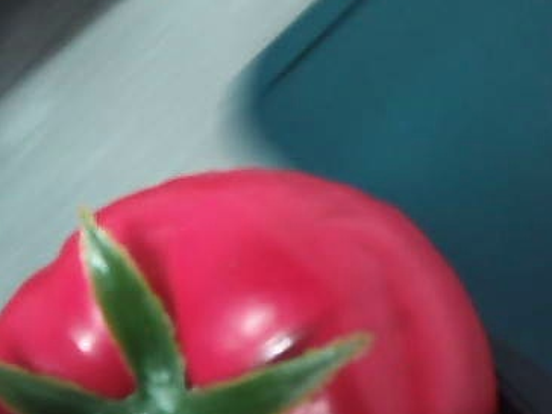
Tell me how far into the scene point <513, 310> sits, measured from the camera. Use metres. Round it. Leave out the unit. 0.23
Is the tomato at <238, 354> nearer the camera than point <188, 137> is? yes
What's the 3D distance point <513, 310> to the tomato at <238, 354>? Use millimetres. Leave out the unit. 169
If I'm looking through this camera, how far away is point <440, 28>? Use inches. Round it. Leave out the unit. 10
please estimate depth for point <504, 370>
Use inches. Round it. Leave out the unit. 4
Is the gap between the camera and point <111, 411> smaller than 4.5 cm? no
